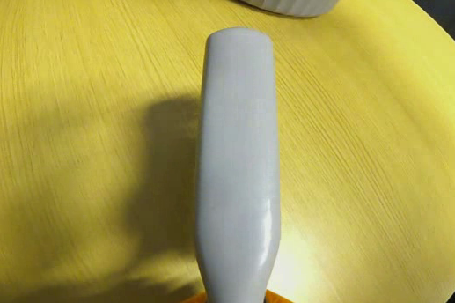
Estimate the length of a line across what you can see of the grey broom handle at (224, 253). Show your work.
Real size ≈ 2.7 cm
Edges: (197, 253), (276, 253)
Size in pixels = 276 − 197 = 79 px
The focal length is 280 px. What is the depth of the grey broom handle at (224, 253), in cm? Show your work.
Distance = focal length × real size / size in pixels = 280 × 2.7 / 79 = 9.6 cm
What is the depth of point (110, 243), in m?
0.14
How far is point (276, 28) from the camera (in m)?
0.21
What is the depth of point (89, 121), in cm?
16.0
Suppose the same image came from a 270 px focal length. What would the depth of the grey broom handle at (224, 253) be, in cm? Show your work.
Distance = focal length × real size / size in pixels = 270 × 2.7 / 79 = 9.2 cm
